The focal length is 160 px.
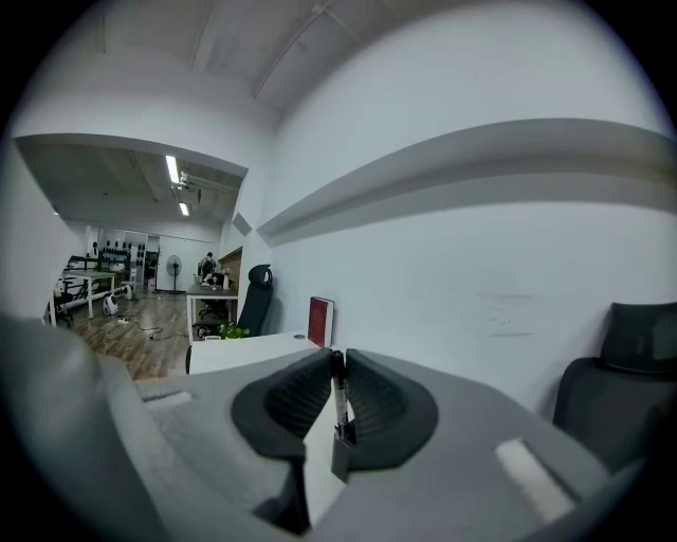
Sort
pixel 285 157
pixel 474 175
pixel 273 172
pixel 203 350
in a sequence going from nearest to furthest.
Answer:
pixel 474 175 < pixel 203 350 < pixel 285 157 < pixel 273 172

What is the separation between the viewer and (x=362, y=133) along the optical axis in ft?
1.721

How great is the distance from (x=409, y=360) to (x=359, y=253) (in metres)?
0.465

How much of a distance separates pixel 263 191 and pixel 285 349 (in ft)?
4.732

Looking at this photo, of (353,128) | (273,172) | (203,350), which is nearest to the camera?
(203,350)

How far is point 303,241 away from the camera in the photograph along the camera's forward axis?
3.397 ft

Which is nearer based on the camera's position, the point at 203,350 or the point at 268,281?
the point at 203,350

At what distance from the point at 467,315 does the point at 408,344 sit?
0.698ft

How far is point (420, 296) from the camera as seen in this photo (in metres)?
0.491

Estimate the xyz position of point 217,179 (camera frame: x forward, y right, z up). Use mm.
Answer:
(2888, -2856, 2111)

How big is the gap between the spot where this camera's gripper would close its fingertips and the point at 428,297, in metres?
0.468

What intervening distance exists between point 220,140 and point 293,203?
135.5cm

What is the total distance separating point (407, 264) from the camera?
533mm

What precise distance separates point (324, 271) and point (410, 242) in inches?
18.64

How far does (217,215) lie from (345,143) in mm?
5764

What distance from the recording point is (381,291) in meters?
0.597

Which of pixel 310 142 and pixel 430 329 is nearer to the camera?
pixel 430 329

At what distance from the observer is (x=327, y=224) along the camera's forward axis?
0.872 m

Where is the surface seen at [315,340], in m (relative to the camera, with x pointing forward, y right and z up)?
(0.734, -0.118, -0.341)

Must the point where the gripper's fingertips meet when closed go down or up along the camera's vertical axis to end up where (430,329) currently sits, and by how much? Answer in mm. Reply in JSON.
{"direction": "down", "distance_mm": 138}

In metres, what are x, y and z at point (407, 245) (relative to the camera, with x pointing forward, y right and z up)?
(0.540, 0.241, 0.089)

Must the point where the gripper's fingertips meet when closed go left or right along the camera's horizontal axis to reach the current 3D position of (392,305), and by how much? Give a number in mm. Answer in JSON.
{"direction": "right", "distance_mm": 199}

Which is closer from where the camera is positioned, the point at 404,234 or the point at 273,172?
the point at 404,234

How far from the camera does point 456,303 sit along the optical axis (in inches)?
16.09

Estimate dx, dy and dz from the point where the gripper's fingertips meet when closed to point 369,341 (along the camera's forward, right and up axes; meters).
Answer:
(0.500, 0.126, -0.234)

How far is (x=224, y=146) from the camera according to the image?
1.160 metres

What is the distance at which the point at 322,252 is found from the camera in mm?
879
